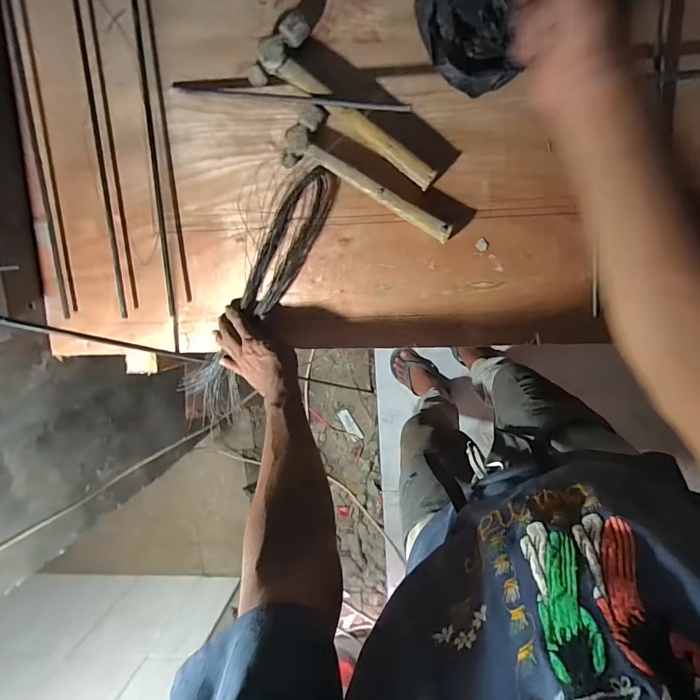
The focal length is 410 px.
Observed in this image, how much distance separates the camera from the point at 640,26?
1.722 feet

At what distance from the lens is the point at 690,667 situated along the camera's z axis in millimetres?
167

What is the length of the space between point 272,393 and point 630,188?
44.4cm

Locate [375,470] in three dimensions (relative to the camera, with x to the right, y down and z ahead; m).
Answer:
(0.101, 0.438, 1.495)

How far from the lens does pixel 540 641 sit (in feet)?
0.703

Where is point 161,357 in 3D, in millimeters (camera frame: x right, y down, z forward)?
(-315, 12, 713)

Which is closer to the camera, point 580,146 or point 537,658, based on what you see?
point 537,658

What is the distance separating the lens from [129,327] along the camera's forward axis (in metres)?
0.698

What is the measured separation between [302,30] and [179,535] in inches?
63.94

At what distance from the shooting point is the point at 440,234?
583mm

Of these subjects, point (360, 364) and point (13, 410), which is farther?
point (360, 364)

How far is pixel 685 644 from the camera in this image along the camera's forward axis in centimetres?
17.5

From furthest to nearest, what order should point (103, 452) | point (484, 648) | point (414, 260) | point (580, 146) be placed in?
point (103, 452) > point (414, 260) > point (580, 146) > point (484, 648)

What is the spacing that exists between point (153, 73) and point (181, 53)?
54 mm

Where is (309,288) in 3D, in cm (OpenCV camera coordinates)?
(-6.2, -9.8, 65.3)

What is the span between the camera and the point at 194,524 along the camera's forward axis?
63.45 inches

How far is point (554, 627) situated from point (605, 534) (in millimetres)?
74

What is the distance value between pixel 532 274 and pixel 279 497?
463 millimetres

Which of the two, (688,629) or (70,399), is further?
(70,399)

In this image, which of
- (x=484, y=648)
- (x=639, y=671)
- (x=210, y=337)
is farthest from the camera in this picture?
(x=210, y=337)

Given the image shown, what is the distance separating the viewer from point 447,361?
1.376m

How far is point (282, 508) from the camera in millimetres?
414

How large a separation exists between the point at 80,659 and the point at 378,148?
176.1cm
